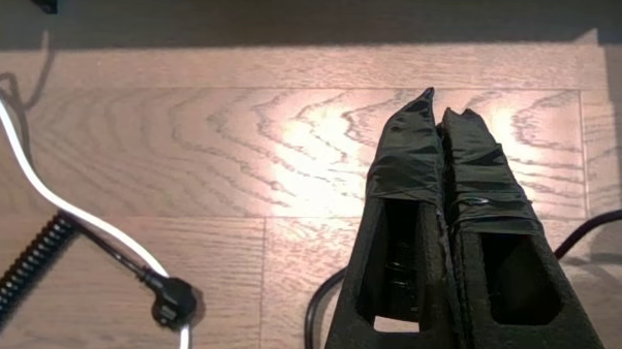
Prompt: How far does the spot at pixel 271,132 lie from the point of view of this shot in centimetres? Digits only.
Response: 66.6

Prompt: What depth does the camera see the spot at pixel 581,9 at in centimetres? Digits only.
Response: 66.3

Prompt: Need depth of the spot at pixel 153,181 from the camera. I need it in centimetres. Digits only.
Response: 66.6

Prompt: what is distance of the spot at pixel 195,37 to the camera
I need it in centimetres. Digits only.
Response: 69.1

